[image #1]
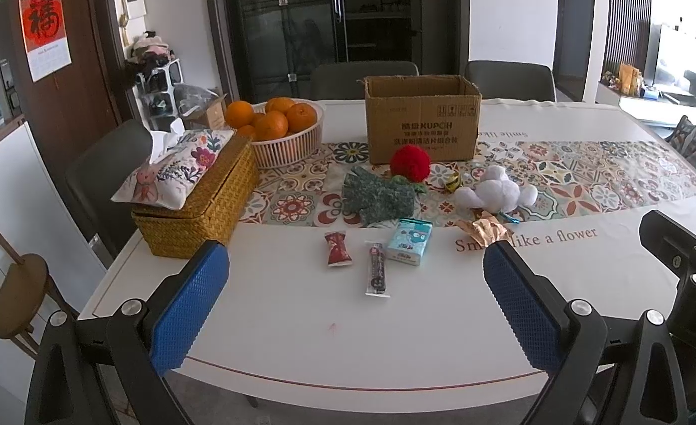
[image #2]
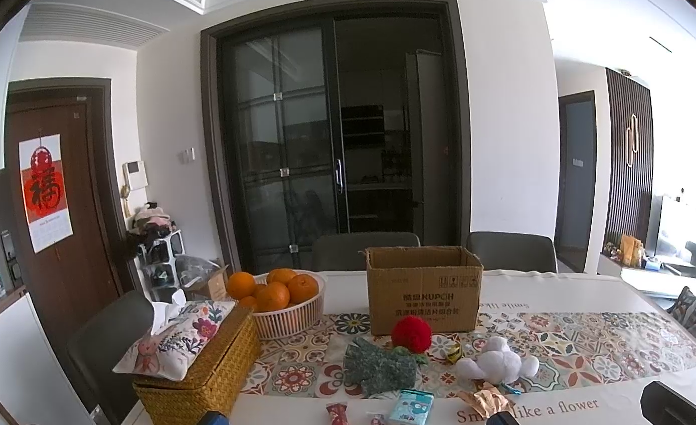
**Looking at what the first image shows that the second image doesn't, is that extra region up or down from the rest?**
down

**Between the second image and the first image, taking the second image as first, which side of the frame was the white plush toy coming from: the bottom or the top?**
the bottom

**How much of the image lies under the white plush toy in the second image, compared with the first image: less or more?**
less

